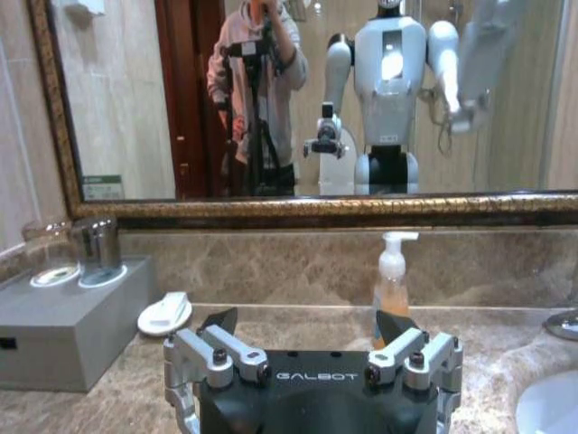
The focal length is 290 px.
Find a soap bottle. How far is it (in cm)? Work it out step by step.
Location: (390, 291)
Opposite edges: (374, 288), (407, 292)
Size in the image = sqrt((407 - 374)^2 + (292 - 288)^2) = 33 px
True size ≈ 4.5 cm
Depth = focal length * true size / size in the image = 290 * 4.5 / 33 = 39.5 cm
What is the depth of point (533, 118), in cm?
178.6
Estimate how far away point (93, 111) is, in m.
0.708
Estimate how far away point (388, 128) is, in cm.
98.0
